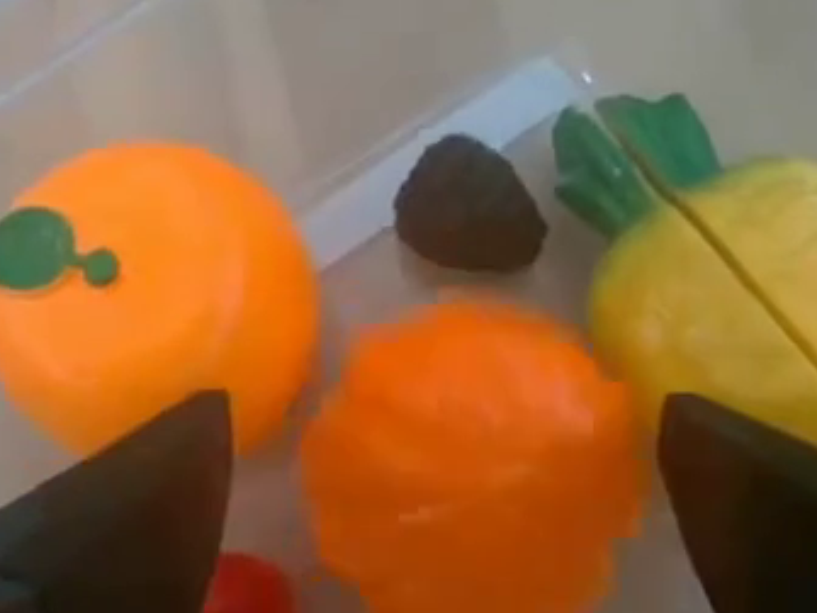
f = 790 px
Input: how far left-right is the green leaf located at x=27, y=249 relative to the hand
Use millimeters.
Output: Maybe 57 mm left.
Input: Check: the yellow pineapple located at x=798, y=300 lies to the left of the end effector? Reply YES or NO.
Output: NO.
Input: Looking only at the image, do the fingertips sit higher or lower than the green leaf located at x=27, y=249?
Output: In the image, the fingertips appear lower than the green leaf located at x=27, y=249.
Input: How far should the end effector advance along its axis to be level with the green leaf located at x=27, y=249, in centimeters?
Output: Estimated 1.0 cm.
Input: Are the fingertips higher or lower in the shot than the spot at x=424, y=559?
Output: In the shot, the fingertips appear higher than the spot at x=424, y=559.
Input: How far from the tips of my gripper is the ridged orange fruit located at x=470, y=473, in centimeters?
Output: Distance is 0.7 cm.
